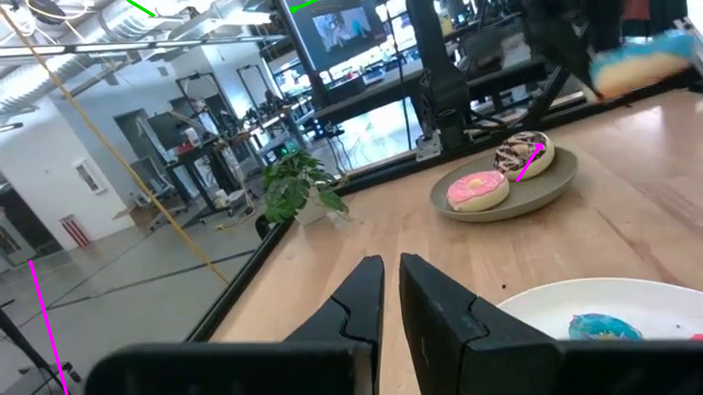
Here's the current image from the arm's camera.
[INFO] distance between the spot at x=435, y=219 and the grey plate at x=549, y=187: 15 cm
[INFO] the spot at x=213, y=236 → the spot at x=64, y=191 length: 263 cm
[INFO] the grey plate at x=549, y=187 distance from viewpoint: 45 cm
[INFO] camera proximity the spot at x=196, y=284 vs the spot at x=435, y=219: the spot at x=435, y=219
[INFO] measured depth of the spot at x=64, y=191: 458 cm
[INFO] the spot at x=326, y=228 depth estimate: 65 cm
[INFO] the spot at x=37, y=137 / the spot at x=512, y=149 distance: 575 cm
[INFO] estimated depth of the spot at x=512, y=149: 50 cm
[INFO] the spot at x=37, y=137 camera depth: 439 cm
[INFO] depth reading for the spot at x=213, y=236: 356 cm
